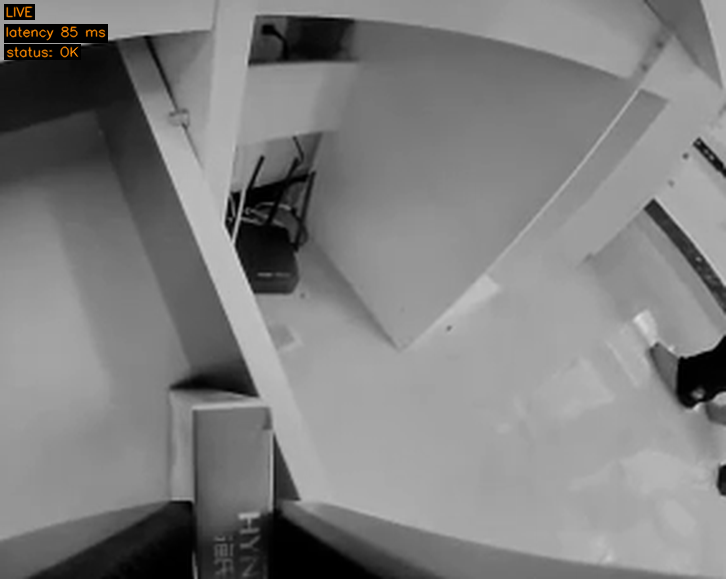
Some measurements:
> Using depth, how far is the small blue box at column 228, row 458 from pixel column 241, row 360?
I'd say 0.053 m.
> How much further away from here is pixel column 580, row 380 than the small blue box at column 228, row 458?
Pixel column 580, row 380 is farther by 1.139 m.
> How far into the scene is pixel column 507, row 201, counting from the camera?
The depth is 0.660 m.
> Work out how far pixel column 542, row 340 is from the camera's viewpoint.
Around 1.266 m.
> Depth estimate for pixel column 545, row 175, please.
0.597 m.
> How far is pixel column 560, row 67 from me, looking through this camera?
Roughly 0.511 m.
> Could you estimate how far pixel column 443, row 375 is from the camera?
The depth is 1.024 m.
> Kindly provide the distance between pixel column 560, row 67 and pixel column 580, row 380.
I'd say 1.025 m.
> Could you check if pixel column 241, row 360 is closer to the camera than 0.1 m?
no
